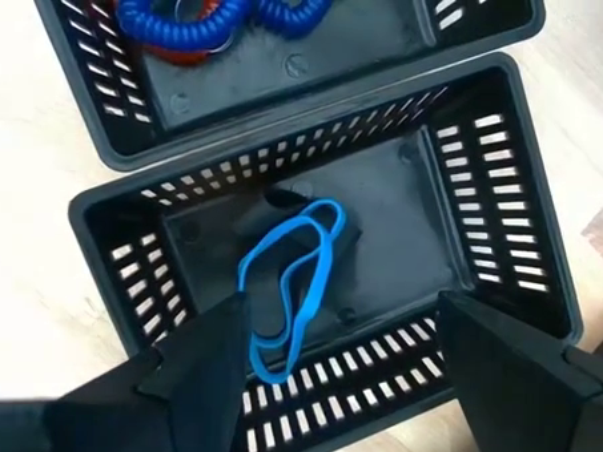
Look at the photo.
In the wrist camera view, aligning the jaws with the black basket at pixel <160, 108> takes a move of 7.3 cm left and 4.3 cm up.
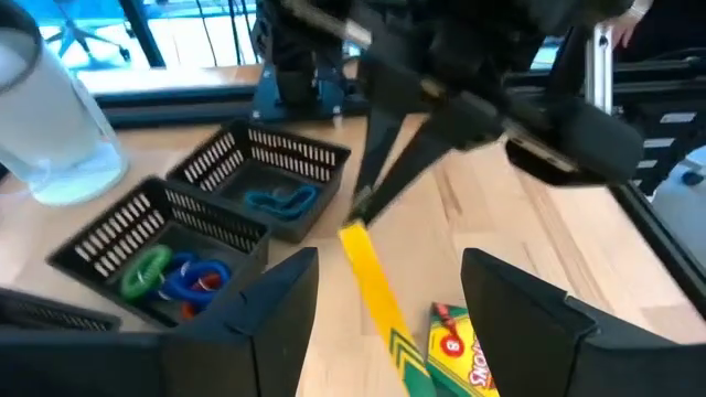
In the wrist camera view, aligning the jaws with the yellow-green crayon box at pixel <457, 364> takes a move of 6.4 cm right and 14.8 cm down.
